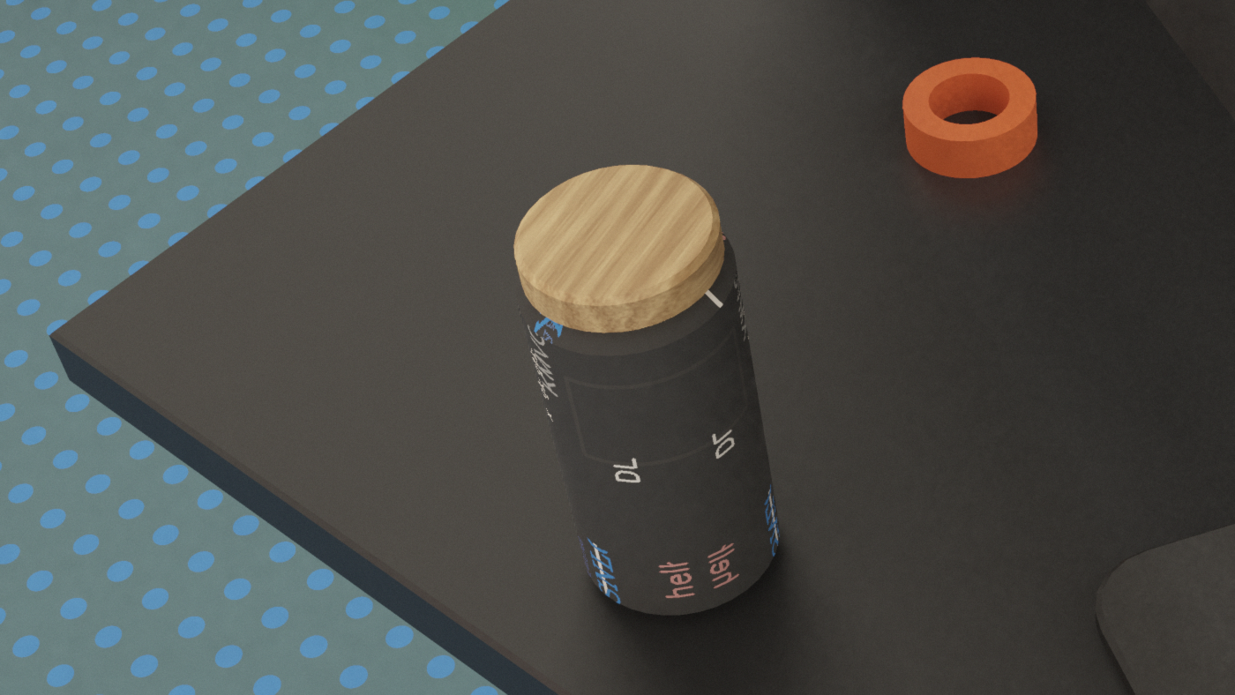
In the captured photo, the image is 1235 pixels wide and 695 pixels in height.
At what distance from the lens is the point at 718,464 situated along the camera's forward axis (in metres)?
0.729

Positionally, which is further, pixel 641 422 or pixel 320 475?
pixel 320 475

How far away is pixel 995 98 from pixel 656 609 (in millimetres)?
284

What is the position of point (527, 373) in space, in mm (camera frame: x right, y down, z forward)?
(-34, 10, 873)

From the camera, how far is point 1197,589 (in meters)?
0.740

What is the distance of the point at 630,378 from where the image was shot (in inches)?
27.28

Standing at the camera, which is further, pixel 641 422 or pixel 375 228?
pixel 375 228

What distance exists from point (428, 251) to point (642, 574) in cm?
22.4

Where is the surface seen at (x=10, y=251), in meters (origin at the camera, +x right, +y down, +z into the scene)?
(-0.651, -0.103, 2.477)

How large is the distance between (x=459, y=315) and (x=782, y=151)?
0.496 feet

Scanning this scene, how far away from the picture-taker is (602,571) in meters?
0.771

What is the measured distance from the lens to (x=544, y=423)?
0.853m

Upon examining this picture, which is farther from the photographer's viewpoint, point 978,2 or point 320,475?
point 978,2

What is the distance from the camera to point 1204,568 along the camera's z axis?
74.5 cm

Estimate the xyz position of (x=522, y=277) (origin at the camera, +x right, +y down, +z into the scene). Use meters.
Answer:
(-0.028, -0.021, 0.693)

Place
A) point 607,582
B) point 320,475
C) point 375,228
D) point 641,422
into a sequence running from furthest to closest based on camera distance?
point 375,228 > point 320,475 > point 607,582 > point 641,422

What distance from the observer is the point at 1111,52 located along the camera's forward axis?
0.955m

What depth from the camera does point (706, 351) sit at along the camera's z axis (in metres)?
0.697

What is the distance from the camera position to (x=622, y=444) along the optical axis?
2.342 feet

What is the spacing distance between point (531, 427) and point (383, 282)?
0.358ft

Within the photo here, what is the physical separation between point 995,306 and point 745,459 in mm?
164

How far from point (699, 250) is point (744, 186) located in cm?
25.1

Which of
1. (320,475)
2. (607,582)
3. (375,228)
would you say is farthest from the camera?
(375,228)
